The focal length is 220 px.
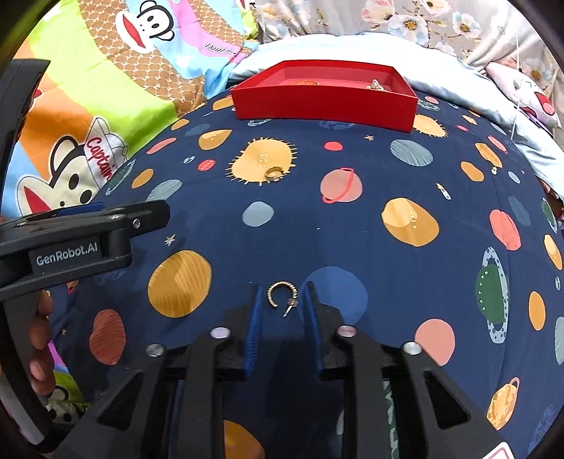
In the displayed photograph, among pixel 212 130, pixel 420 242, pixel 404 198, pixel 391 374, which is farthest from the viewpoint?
pixel 212 130

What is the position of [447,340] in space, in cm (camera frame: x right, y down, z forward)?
(9.8, 6.2, 9.2)

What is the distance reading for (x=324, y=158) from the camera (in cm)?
19.7

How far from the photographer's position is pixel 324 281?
129 millimetres

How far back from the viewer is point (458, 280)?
111 mm

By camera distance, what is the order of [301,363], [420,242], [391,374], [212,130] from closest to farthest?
1. [391,374]
2. [301,363]
3. [420,242]
4. [212,130]

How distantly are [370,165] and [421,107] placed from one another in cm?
23.7

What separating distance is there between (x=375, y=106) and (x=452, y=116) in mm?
210

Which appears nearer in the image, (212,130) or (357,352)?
(357,352)

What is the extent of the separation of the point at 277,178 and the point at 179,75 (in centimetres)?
47.3

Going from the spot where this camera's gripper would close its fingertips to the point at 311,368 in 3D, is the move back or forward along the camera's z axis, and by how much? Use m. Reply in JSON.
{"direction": "back", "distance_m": 0.029}

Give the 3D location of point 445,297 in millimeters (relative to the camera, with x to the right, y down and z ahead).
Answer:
(103, 38, 108)

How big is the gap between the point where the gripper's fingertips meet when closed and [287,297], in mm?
4

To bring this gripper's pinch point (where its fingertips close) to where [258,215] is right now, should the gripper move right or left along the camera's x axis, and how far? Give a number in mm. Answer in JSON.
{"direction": "left", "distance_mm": 20}

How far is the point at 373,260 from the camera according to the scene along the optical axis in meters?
0.132

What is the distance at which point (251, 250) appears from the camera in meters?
0.148

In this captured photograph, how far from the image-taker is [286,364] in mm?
104

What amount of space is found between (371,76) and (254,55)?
0.418m

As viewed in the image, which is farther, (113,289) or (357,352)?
(113,289)

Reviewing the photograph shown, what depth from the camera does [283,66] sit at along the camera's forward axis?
0.368 m

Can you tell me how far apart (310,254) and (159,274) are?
0.371 ft

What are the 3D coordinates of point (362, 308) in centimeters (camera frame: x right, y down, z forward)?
(4.6, 4.1, 11.6)

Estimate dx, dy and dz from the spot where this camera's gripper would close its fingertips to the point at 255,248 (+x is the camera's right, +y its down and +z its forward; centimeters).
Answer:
(-2.1, -2.9, 2.0)

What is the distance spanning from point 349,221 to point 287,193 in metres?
0.056

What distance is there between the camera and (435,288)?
4.43 inches

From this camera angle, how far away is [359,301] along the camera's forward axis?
0.388ft

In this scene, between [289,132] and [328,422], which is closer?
[328,422]
